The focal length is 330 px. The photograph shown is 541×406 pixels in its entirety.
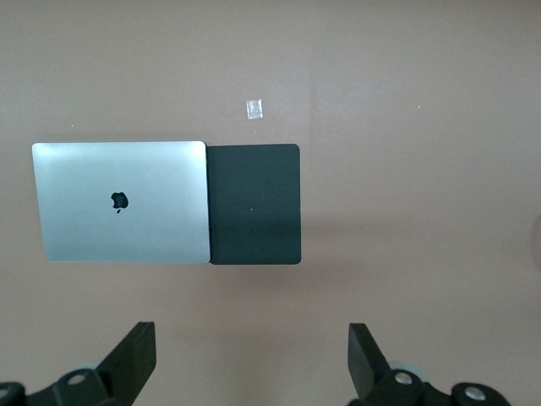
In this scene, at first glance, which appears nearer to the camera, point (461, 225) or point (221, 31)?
point (221, 31)

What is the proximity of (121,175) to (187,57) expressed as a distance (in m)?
0.22

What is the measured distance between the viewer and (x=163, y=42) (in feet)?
1.70

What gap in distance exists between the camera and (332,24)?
1.645 ft

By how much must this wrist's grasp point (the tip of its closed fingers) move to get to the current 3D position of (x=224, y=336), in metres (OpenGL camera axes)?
(-0.080, -0.178, -0.443)

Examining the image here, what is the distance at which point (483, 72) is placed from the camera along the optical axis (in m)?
0.50

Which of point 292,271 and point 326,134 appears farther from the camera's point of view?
point 292,271

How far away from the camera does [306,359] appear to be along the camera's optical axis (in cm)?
60.6

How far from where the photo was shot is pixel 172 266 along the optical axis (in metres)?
0.59

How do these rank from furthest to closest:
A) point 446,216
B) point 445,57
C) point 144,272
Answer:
point 144,272 > point 446,216 > point 445,57

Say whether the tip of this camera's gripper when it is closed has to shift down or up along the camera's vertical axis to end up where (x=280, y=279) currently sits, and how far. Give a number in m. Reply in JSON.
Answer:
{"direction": "down", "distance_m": 0.067}

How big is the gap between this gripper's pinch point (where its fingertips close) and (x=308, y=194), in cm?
40.2

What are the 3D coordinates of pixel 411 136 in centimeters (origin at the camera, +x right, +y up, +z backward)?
(22.2, 11.3, -52.5)

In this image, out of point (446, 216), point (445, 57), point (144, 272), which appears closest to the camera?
point (445, 57)

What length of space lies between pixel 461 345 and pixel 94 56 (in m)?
0.80

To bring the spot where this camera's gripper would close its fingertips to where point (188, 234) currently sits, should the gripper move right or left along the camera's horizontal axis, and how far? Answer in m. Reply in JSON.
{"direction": "left", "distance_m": 0.135}

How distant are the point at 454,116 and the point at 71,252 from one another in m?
0.69

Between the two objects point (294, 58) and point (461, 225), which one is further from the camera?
point (461, 225)

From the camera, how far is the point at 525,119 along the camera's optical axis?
511 mm

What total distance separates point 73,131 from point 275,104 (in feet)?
1.14

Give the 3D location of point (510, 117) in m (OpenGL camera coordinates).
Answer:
(0.374, 0.141, -0.512)

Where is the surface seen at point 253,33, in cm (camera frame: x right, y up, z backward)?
(-3.1, 27.1, -51.0)

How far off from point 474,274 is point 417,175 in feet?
0.67

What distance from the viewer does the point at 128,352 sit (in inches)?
4.91

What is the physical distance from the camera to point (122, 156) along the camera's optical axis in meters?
0.54

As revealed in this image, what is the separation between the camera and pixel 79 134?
55.3 centimetres

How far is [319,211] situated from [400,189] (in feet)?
0.45
